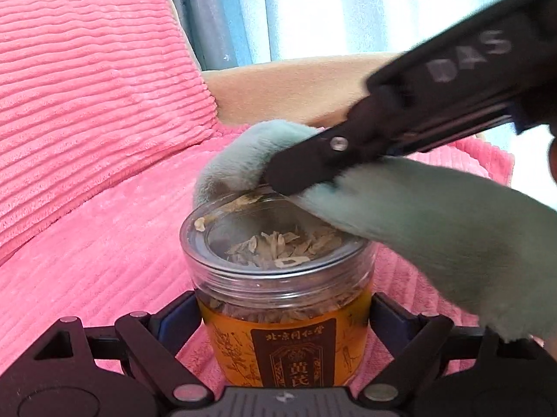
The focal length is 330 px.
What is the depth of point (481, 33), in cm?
5.6
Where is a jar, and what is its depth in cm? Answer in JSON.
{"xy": [282, 284], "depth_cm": 10.2}
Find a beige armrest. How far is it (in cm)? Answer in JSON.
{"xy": [313, 91], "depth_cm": 63.9}
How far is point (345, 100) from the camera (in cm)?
62.4
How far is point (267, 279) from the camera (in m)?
0.101
